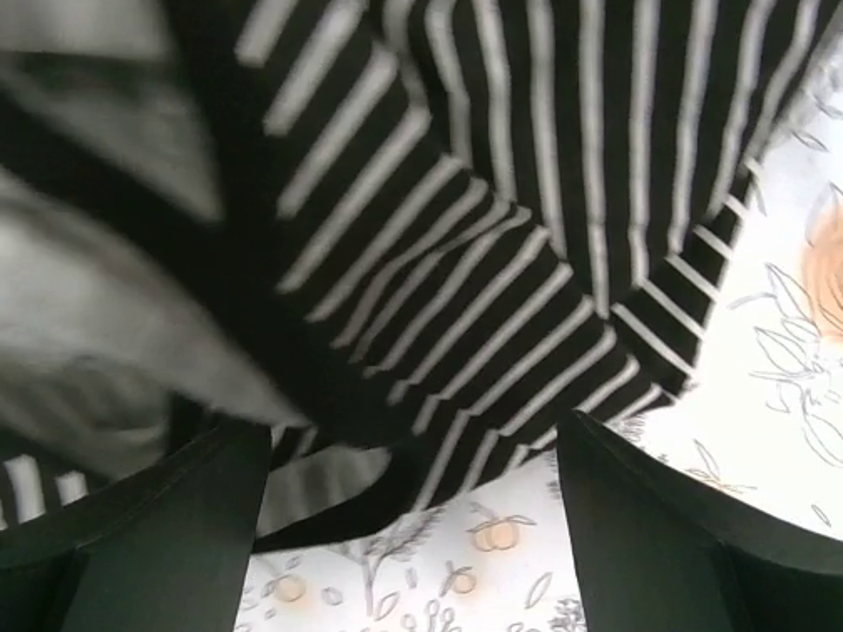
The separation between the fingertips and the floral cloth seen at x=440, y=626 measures 0.09 metres.
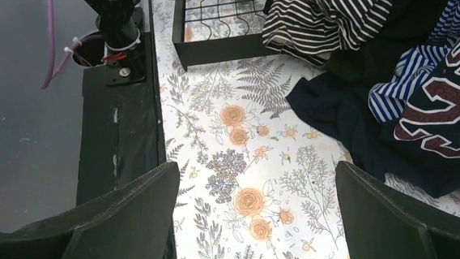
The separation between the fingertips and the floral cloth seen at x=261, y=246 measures 0.30 metres.
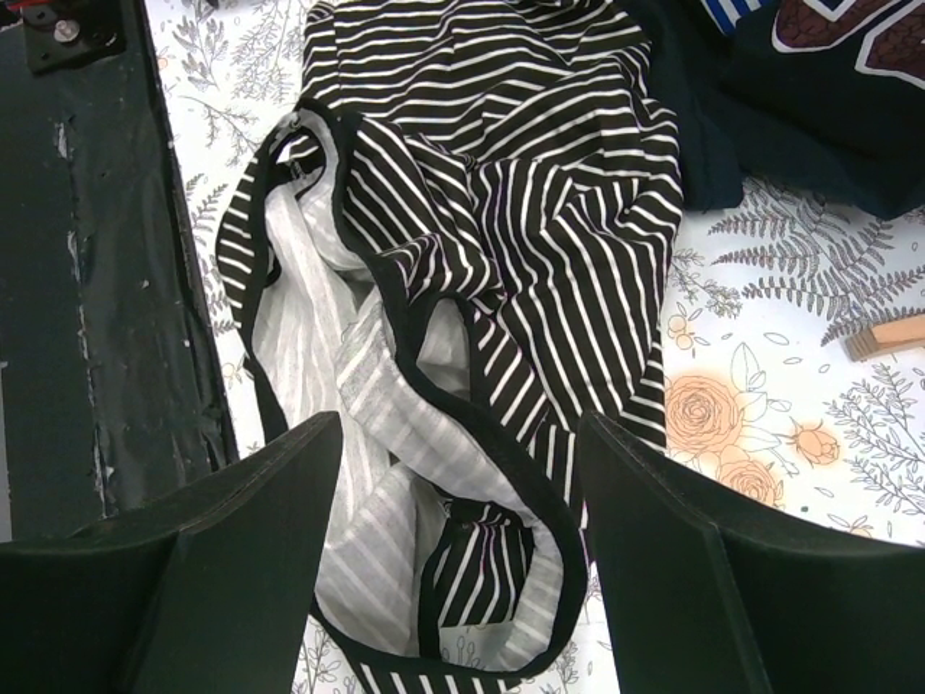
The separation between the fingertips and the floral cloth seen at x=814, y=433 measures 0.21 metres.
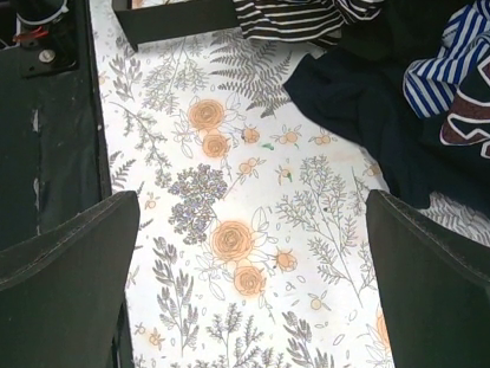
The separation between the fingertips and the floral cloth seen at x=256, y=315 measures 0.30 metres.
